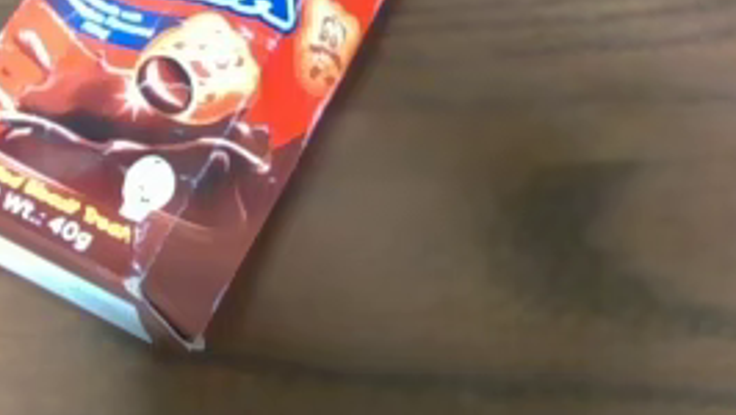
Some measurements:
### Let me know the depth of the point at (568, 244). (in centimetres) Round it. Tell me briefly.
Looks like 22 centimetres.

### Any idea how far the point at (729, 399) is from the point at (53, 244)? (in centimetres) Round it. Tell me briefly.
roughly 15 centimetres

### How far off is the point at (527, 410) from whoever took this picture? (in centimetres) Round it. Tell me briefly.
It's roughly 21 centimetres from the lens.

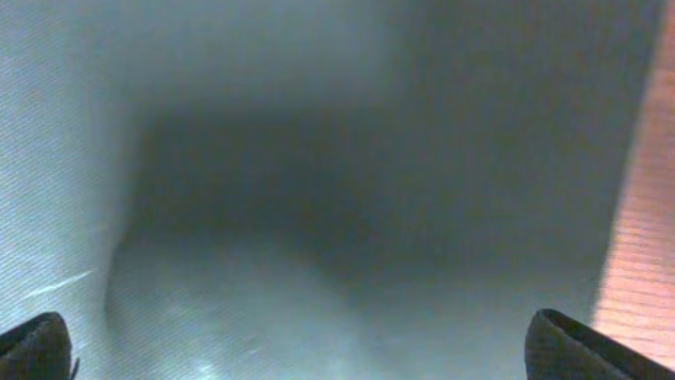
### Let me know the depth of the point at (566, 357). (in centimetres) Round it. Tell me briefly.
Looks like 8 centimetres.

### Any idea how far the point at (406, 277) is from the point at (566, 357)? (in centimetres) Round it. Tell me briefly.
roughly 12 centimetres

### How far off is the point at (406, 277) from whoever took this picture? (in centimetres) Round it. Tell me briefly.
It's roughly 21 centimetres from the lens.

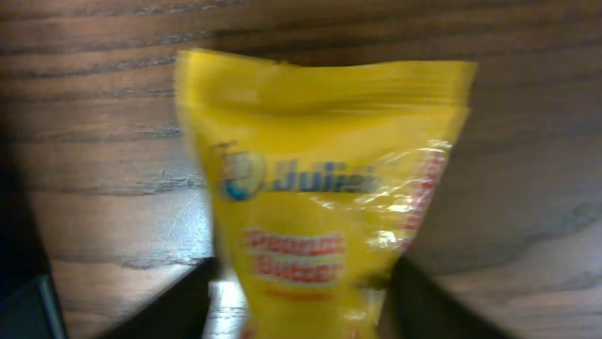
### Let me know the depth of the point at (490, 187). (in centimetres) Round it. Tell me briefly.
Looks like 9 centimetres.

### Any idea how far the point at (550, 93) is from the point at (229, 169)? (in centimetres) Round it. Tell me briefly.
roughly 8 centimetres

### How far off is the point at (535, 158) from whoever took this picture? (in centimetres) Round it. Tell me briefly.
It's roughly 8 centimetres from the lens.

